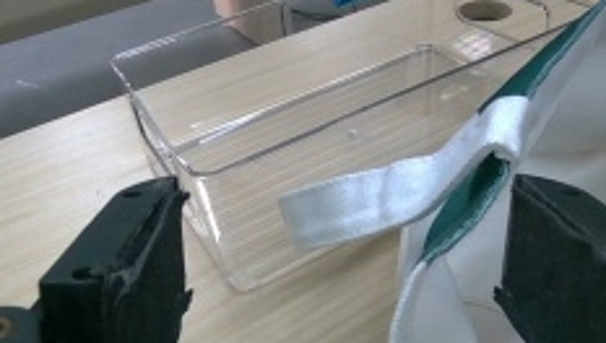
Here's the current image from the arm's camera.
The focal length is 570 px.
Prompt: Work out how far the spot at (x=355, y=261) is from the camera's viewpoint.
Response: The camera is 307mm from the spot at (x=355, y=261).

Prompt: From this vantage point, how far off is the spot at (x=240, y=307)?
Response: Close to 290mm.

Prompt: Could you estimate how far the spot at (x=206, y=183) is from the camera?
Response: I'd say 252mm.

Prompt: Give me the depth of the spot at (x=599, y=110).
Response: 273mm.

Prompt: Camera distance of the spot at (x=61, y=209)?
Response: Looks like 367mm.

